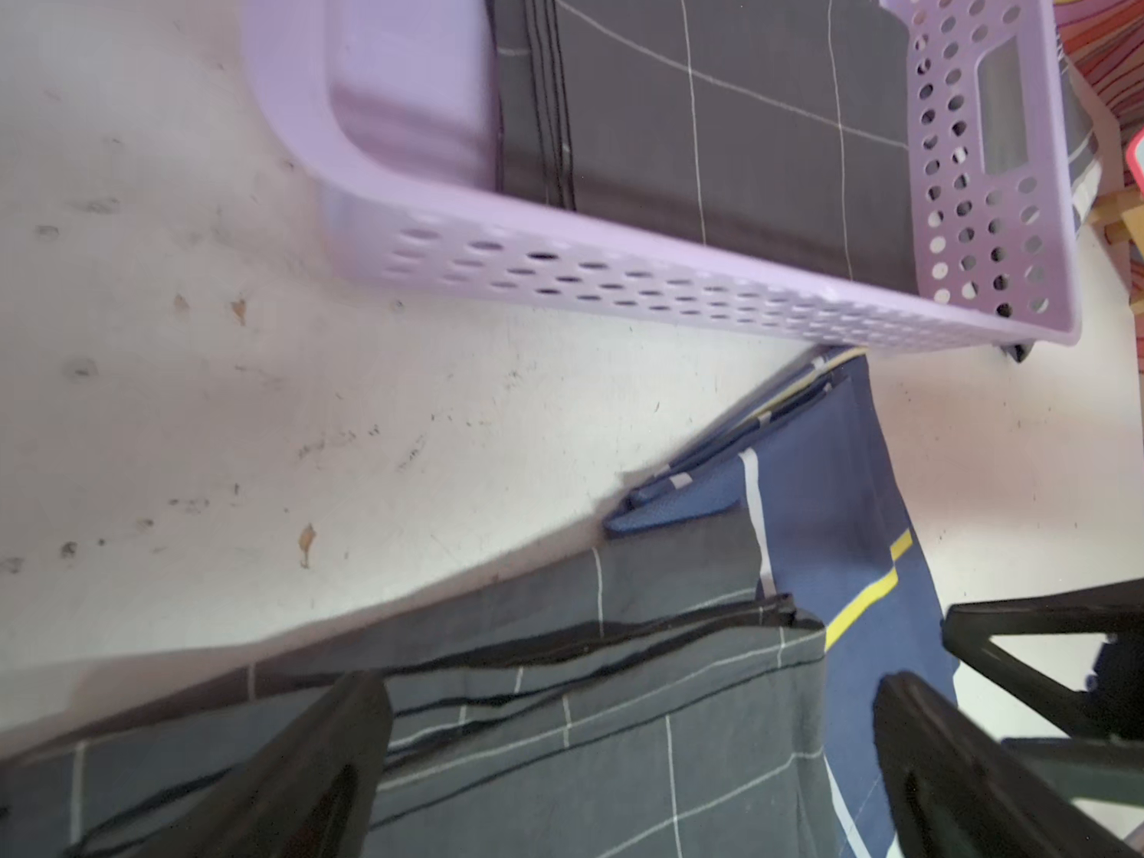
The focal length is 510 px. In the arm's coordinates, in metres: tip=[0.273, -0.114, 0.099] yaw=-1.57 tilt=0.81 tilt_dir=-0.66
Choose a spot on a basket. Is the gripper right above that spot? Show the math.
Basket: at (368, 43)
Spot straight below the gripper: (488, 613)
Gap right in the picture ≈ -0.044 m
Gap up in the picture ≈ 0.166 m
Picture right, in the arm's axes = (cos(yaw), sin(yaw)) = (cos(-1.57), sin(-1.57)) = (0.001, -1.000)
Picture up, in the arm's axes = (-sin(yaw), cos(yaw)) = (1.000, 0.001)
Move = gap right × picture right + gap up × picture up = -0.044 × (0.001, -1.000) + 0.166 × (1.000, 0.001) = (0.166, 0.044) m
Target = tip + move = (0.273, -0.114) + (0.166, 0.044) = (0.439, -0.070) m
Length of the move = √(0.166² + 0.044²) = 0.172 m
Lined up (within 0.02 m)? 0.172 ≥ 0.02, so no
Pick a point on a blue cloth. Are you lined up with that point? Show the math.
Blue cloth: at (834, 525)
Spot straight below the gripper: (488, 613)
Gap right in the picture ≈ 0.173 m
Gap up in the picture ≈ 0.020 m
Picture right, in the arm's axes = (cos(yaw), sin(yaw)) = (cos(-1.57), sin(-1.57)) = (0.001, -1.000)
Picture up, in the arm's axes = (-sin(yaw), cos(yaw)) = (1.000, 0.001)
Move = gap right × picture right + gap up × picture up = 0.173 × (0.001, -1.000) + 0.020 × (1.000, 0.001) = (0.020, -0.173) m
Target = tip + move = (0.273, -0.114) + (0.020, -0.173) = (0.293, -0.287) m
Length of the move = √(0.020² + (-0.173)²) = 0.174 m
Lined up (within 0.02 m)? 0.174 ≥ 0.02, so no
